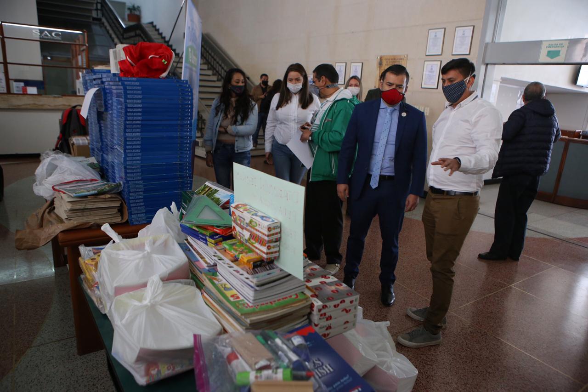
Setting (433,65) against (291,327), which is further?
(433,65)

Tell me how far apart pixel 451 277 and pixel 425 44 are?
4.36 metres

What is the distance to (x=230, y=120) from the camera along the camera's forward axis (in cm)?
335

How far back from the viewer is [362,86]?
627cm

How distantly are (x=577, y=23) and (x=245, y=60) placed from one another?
6.93 meters

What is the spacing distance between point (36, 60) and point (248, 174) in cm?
803

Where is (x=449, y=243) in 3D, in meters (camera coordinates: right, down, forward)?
(0.83, 0.26, 1.95)

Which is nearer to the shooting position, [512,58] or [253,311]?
[253,311]

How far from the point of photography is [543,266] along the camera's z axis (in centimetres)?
338

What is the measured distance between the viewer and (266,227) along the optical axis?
0.94 metres

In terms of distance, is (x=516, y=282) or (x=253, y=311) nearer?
(x=253, y=311)

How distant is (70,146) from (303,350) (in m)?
4.65

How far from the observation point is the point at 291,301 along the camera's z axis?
956mm

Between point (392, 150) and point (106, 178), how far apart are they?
1.66m

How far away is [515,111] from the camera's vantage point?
135 inches

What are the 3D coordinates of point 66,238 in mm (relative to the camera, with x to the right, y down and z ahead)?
(-935, 174, 1497)

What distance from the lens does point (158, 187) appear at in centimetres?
170

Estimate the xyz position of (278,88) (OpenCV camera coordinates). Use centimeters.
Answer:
(-27, -191, 649)

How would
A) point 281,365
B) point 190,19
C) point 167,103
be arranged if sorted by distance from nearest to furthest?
point 281,365
point 167,103
point 190,19

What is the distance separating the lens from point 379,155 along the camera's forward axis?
7.24 feet

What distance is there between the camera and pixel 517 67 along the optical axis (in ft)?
19.7

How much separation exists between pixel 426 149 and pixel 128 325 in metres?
1.91

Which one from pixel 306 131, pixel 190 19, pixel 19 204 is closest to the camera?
pixel 190 19
